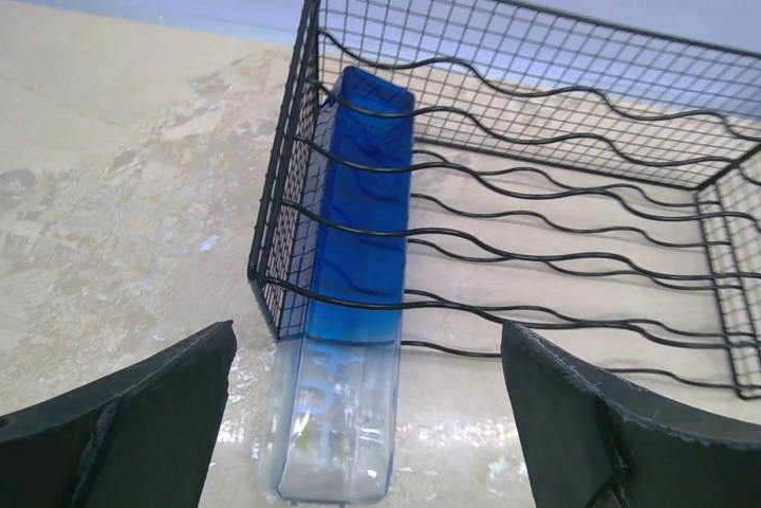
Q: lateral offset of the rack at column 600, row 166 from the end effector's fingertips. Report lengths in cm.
20.6 to the right
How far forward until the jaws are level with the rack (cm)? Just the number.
26.7
